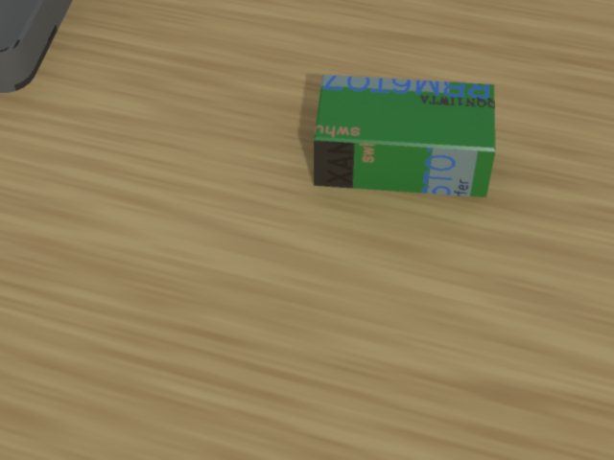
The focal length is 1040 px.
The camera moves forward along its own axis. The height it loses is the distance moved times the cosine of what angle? 38 deg
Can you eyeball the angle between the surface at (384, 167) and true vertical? 0 deg
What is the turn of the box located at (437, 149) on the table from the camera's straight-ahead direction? 84 deg
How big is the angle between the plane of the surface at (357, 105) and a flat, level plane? 0 deg
